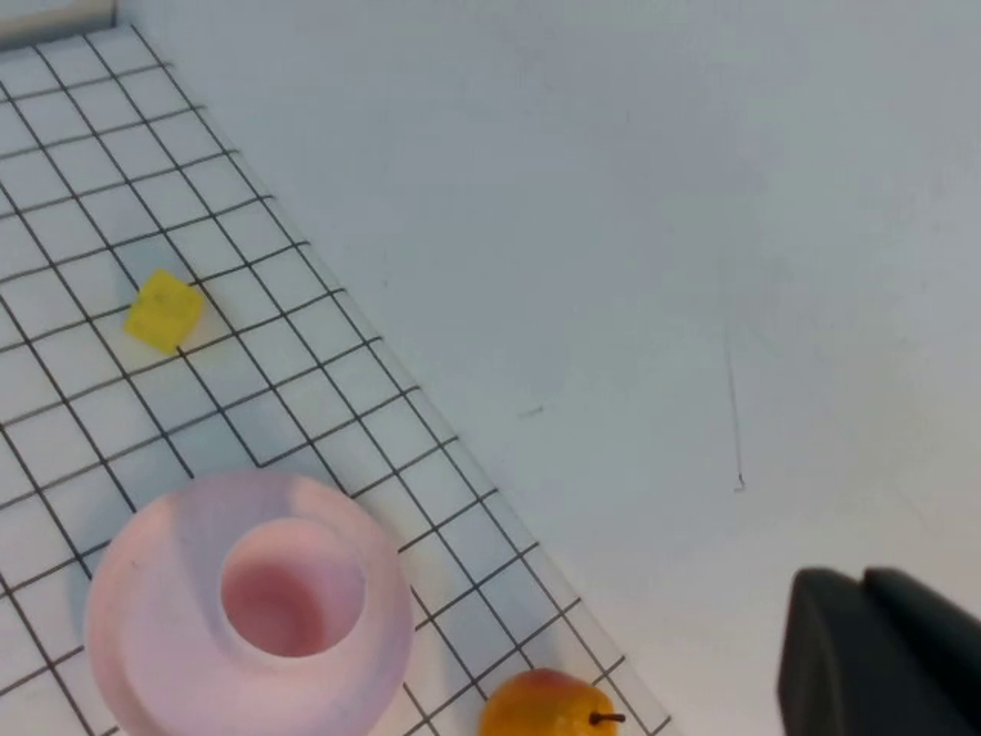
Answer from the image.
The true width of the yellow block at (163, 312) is 42mm.
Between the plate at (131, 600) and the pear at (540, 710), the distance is 244mm.
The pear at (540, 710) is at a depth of 537mm.
